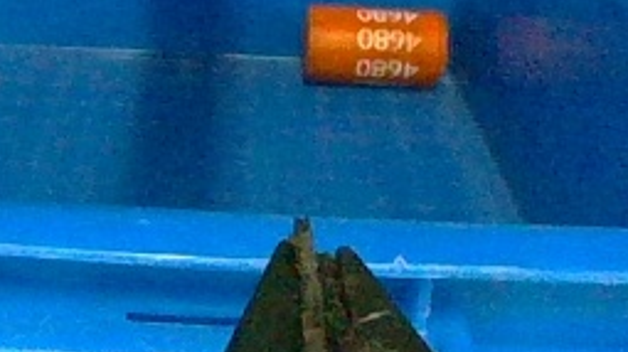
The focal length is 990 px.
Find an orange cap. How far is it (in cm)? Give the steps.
Location: (363, 48)
Edge pixels: (307, 43), (447, 51)
Span in the image = √((447 − 307)² + (51 − 43)²) = 140 px
True span ≈ 7.7 cm
Distance = focal length × true span ÷ span in the image = 990 × 7.7 ÷ 140 = 54.5 cm
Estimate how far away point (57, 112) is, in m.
0.53
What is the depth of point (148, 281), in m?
0.17
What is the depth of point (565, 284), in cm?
17.1
